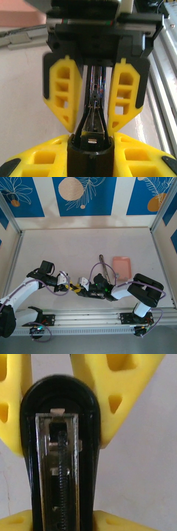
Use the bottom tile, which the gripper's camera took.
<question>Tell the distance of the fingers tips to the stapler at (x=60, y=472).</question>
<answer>3.5 centimeters, roughly.</answer>
